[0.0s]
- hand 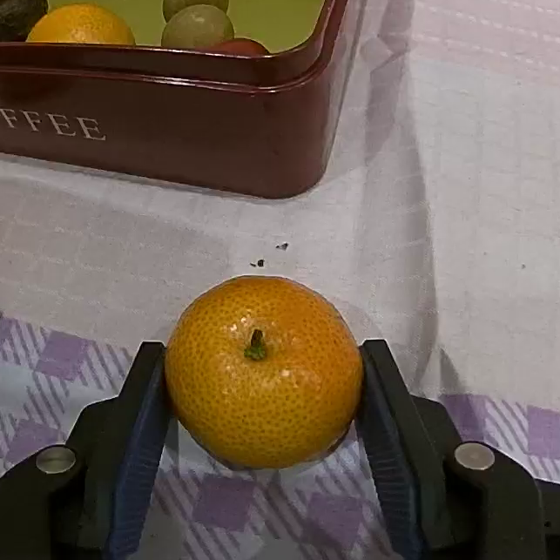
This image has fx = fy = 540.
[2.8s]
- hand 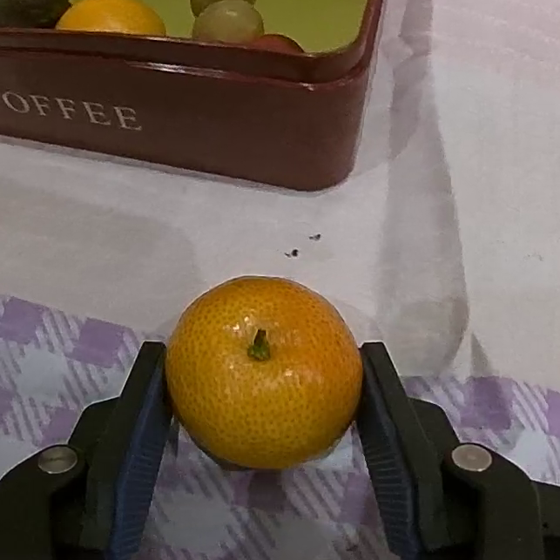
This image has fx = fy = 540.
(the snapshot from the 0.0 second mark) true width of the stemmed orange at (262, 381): 3.9 centimeters
